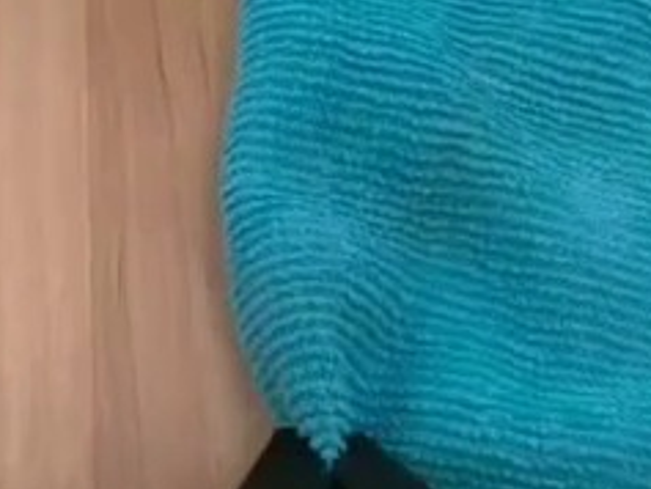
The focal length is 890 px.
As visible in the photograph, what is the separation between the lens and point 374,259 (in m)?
0.115

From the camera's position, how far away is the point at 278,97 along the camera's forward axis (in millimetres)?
117

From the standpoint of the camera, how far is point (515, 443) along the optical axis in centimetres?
11.1

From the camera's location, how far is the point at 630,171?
131 mm

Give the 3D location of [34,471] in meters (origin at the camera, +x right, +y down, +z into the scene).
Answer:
(-0.033, 0.026, 0.099)

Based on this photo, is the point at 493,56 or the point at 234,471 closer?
the point at 234,471

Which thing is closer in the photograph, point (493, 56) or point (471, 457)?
point (471, 457)

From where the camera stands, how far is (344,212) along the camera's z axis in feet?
0.381

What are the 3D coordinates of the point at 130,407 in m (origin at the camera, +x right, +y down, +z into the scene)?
(-0.023, 0.019, 0.104)

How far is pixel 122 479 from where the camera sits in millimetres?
101

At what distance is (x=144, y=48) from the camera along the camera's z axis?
0.121 metres

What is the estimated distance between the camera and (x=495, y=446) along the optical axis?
0.361 feet

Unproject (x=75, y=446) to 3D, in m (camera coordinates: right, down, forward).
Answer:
(-0.029, 0.023, 0.101)

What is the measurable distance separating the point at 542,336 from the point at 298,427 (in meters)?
0.036

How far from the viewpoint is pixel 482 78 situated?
0.419 ft

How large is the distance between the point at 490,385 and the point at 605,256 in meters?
0.025

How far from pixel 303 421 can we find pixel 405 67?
50 mm

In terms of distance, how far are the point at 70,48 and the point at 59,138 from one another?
0.53 inches

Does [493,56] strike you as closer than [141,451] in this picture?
No

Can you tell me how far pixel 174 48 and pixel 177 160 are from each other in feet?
0.055

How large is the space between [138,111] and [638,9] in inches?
2.98
